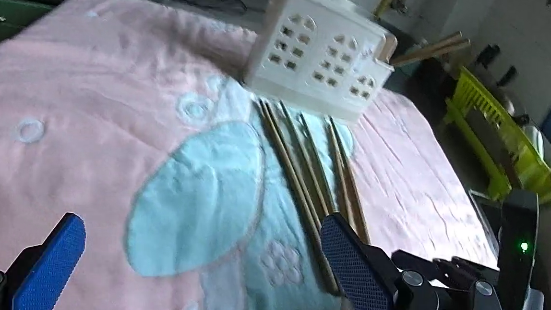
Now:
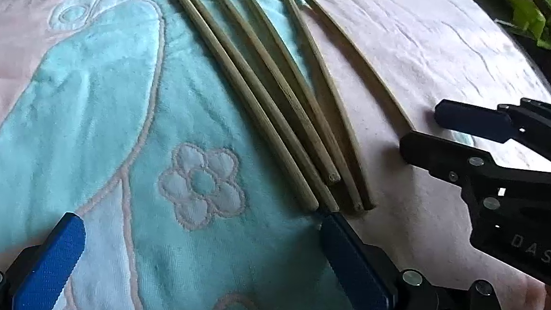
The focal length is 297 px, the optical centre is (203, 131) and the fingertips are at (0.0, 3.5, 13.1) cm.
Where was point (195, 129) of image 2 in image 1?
[281, 233]
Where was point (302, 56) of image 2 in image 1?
[338, 204]
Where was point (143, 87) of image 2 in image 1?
[252, 196]
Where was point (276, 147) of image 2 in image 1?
[321, 254]
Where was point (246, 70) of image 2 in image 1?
[311, 205]
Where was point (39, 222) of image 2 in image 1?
[185, 265]
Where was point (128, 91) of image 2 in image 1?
[243, 195]
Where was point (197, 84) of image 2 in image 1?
[283, 205]
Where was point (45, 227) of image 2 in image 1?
[190, 268]
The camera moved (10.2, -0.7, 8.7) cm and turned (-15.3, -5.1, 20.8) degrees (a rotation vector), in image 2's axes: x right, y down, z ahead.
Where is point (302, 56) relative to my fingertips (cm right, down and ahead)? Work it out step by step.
Match in image 1: (338, 204)
Lens distortion: too large to triangulate
Depth by eye ~ 17.2 cm
Right of the camera ~ 6.1 cm
Down from the camera ~ -4.6 cm
From the fingertips = (right, down, depth) - fingertips = (6.1, -4.6, 17.2) - (0.0, 3.5, 13.1) = (6.1, -8.1, 4.1) cm
Between the fingers? no
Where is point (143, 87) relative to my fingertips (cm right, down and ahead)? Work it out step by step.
Match in image 1: (252, 196)
Lens distortion: small
Corrected for the turn = (252, 196) rotated by (15.3, 5.1, -20.8) degrees = (284, 91)
Disparity in x = 284 - 143 = 141 px
Pixels from centre = 284 - 203 = 81 px
Depth = (focal length * move right - pixels from centre * move ahead) / disparity = (297 * 10.2 - 81 * 8.7) / 141 = (3029.4 - 704.7) / 141 = 2324.7 / 141 = 16.5 cm
Right of the camera = (x - centre x) * depth / focal length = (143 - 203) * 16.5 / 297 = -3.3 cm
Down from the camera = (y - centre y) * depth / focal length = (87 - 131) * 16.5 / 297 = -2.4 cm
From the fingertips = (right, down, depth) - fingertips = (-3.3, -2.4, 16.5) - (0.0, 3.5, 13.1) = (-3.3, -5.9, 3.4) cm
Between the fingers? no
